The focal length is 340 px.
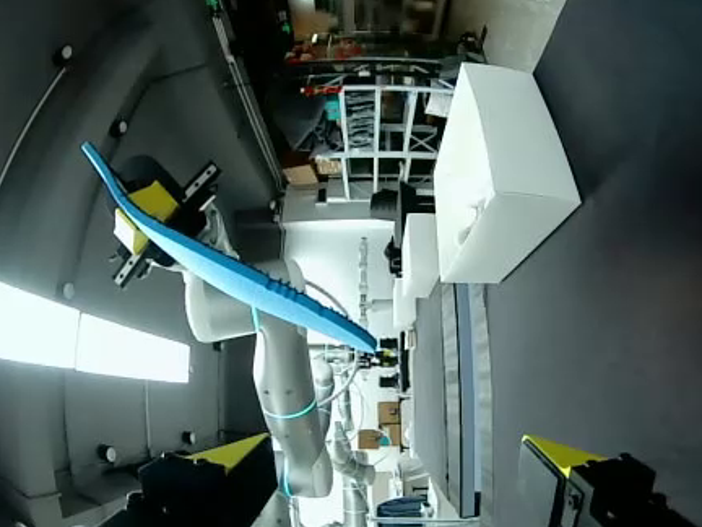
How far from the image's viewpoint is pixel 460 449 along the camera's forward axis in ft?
3.35

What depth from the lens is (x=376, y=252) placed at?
4894 millimetres

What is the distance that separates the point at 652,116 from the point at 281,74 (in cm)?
339.2

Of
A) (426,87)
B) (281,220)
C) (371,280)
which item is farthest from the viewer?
(281,220)

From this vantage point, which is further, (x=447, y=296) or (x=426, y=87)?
(x=426, y=87)

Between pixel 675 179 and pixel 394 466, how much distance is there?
470.2 centimetres

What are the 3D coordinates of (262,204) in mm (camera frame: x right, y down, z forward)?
(-1427, -974, 5322)

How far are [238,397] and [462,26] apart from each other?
18.901ft

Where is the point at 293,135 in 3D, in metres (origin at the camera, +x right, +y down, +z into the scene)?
(-0.648, -1.392, 3.504)

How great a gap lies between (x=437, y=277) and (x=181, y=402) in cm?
347.3

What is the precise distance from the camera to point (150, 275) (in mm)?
3215

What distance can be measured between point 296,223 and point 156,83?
3.07 meters

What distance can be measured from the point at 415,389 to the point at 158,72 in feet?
12.28

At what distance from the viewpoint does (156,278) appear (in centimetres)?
334.1

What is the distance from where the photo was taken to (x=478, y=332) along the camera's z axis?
0.89 m

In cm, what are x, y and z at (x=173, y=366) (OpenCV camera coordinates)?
(-127.6, 66.4, 209.2)

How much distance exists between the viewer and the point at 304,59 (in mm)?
2831

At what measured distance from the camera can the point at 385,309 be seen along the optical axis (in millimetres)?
4318

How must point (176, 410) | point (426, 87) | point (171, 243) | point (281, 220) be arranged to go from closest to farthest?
1. point (171, 243)
2. point (426, 87)
3. point (176, 410)
4. point (281, 220)

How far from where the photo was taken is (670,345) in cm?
21.8

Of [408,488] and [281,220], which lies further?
[281,220]

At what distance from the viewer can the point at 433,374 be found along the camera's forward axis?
5.278 feet

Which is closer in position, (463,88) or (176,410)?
(463,88)
